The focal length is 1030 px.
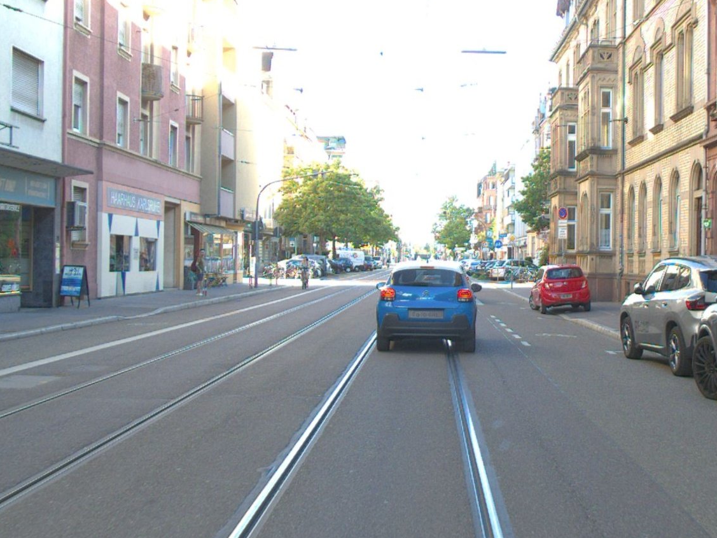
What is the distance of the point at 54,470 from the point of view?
7688 mm

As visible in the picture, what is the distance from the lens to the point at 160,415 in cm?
1038

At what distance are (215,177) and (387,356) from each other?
33.9m

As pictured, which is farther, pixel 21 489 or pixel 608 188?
pixel 608 188

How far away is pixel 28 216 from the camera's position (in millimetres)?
30722

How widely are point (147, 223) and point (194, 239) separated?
9.00m

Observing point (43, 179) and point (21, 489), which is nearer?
point (21, 489)

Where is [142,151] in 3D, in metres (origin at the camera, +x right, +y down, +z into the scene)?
(-8.37, -4.36, 41.08)

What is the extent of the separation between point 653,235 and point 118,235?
60.8 feet

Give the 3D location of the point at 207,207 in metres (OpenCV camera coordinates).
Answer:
(-7.08, -2.74, 49.22)

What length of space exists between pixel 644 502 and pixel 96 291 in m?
29.9

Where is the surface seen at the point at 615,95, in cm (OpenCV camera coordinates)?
(966, -624, 3798)

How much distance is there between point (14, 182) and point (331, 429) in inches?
801

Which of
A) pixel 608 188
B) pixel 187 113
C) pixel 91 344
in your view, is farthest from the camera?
pixel 187 113

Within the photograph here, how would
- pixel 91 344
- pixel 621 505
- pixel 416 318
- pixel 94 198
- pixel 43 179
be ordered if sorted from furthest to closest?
pixel 94 198, pixel 43 179, pixel 91 344, pixel 416 318, pixel 621 505

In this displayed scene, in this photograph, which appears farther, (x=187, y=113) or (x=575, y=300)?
(x=187, y=113)

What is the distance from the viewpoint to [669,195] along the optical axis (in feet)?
98.0

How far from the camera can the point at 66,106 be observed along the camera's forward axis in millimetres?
31164

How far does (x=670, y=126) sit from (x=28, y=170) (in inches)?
715

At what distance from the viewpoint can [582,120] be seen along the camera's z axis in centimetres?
4065

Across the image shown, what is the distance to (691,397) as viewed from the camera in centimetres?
1164

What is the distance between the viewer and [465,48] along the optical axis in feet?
123

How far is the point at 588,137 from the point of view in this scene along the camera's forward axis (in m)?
39.1
